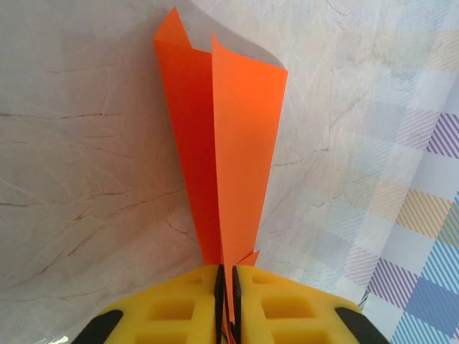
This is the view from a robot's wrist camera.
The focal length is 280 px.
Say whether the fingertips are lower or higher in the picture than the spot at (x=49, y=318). The fingertips are higher in the picture.
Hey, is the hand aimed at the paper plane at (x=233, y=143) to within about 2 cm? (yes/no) No.
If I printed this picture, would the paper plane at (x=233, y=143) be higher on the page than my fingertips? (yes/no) Yes.
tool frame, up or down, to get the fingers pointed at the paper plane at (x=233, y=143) Move the gripper up.
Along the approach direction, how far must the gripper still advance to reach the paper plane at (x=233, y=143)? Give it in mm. 39 mm along the approach axis.
